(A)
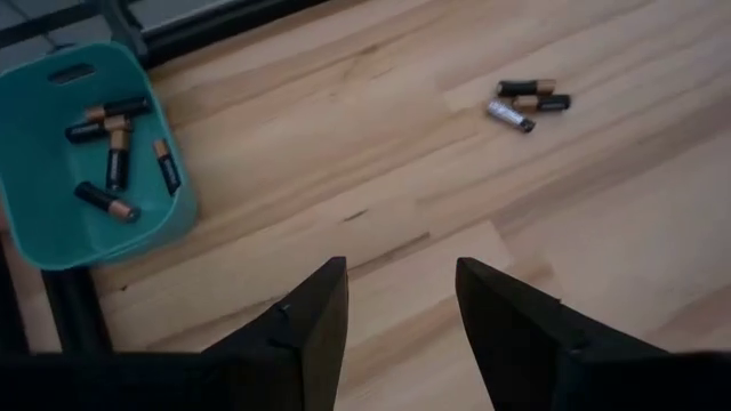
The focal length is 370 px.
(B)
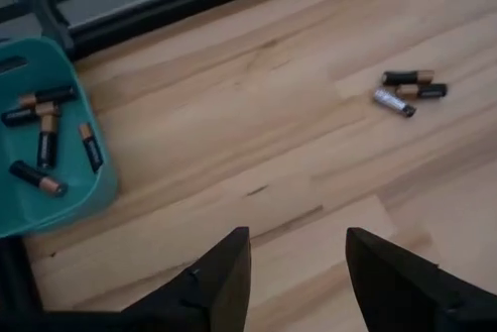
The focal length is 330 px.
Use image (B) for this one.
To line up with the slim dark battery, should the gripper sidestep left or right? Left
